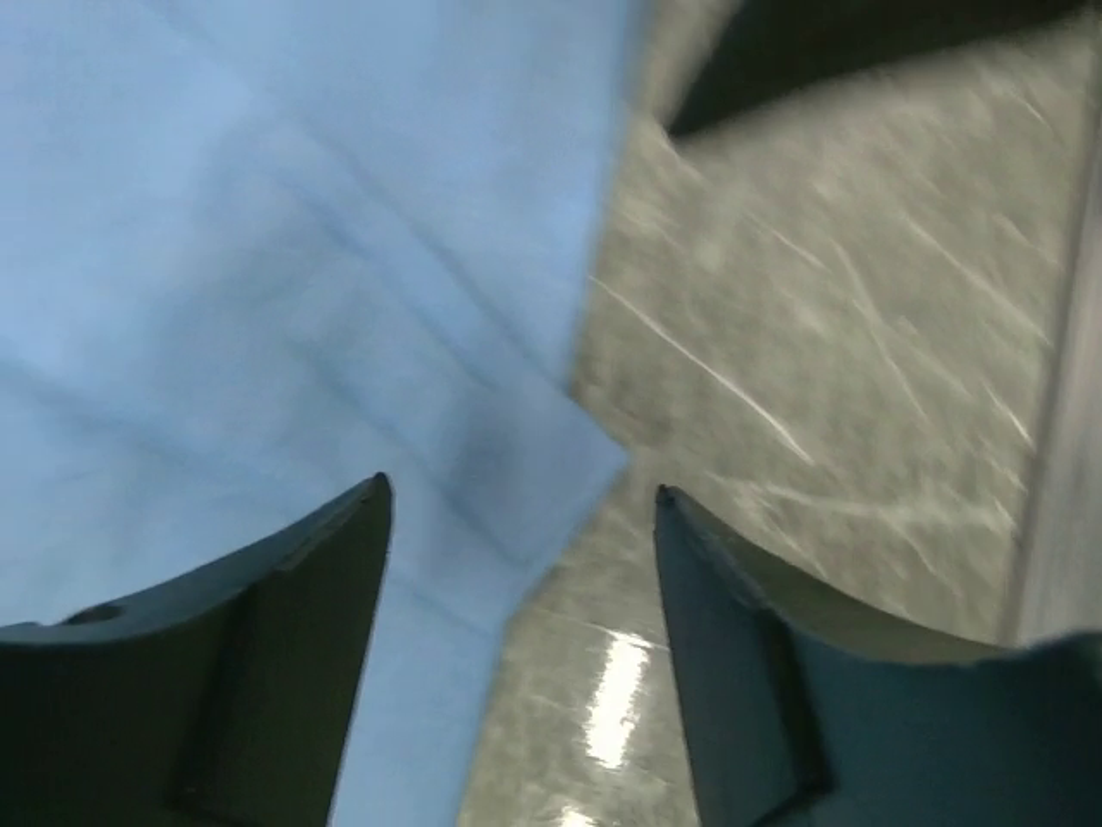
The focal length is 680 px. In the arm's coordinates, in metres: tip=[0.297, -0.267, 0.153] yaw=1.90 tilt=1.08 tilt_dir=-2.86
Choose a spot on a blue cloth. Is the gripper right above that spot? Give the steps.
Blue cloth: at (238, 336)
Spot straight below the gripper: (507, 522)
Gap right in the image ~ -0.113 m
Gap up in the image ~ 0.075 m
Image right, in the arm's axes = (cos(yaw), sin(yaw)) = (cos(1.90), sin(1.90)) = (-0.323, 0.946)
Image up, in the arm's axes = (-sin(yaw), cos(yaw)) = (-0.946, -0.323)
Move = gap right * image right + gap up * image up = -0.113 * (-0.323, 0.946) + 0.075 * (-0.946, -0.323) = (-0.034, -0.131) m
Goal = tip + move = (0.297, -0.267) + (-0.034, -0.131) = (0.263, -0.398) m
Length of the move = sqrt((-0.034)**2 + (-0.131)**2) = 0.135 m
Lined up (within 0.02 m)? 0.135 >= 0.02, so no
